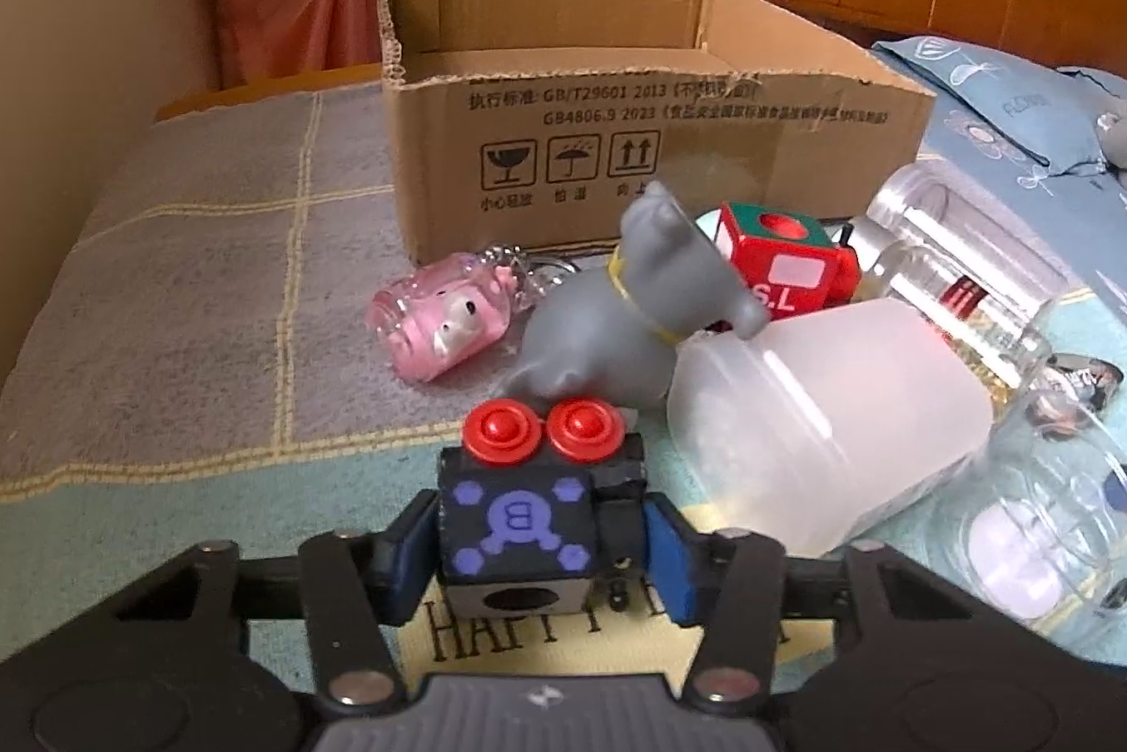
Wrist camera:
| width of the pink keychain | 32mm |
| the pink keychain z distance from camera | 193mm |
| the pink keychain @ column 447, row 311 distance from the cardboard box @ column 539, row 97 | 80mm |
